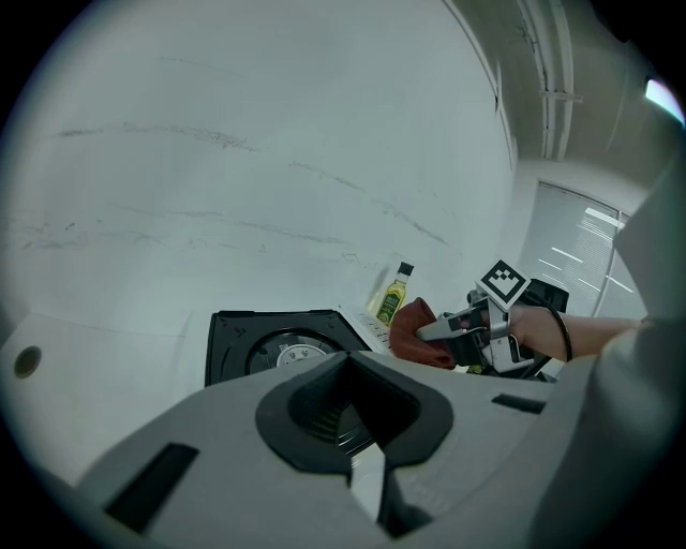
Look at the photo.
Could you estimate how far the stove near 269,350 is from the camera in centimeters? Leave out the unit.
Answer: 17.9
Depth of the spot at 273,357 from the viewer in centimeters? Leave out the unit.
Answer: 17.0
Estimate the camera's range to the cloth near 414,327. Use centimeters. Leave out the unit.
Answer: 25.5
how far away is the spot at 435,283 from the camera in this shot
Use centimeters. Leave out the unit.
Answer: 65.9
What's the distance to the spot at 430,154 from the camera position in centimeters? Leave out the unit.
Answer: 34.5
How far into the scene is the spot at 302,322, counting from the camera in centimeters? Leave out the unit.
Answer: 25.1
